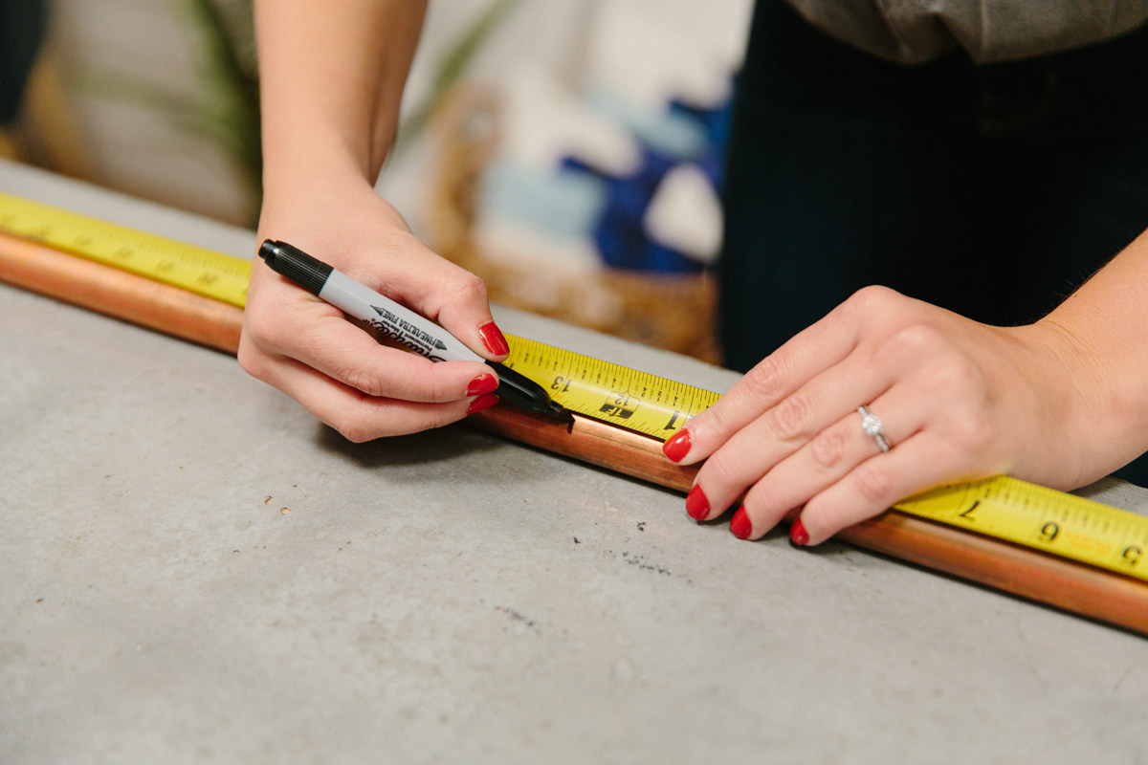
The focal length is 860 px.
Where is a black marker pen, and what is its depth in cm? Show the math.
Position in the image: (400, 323)
Edge pixels: (262, 246), (569, 415)
Apparent size = √((569 − 262)² + (415 − 246)²) = 350 px
Real size ≈ 13.2 cm
Distance = focal length × real size / apparent size = 860 × 13.2 / 350 = 32.4 cm
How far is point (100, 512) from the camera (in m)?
0.322
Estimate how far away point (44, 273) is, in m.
0.426
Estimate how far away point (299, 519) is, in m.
0.323
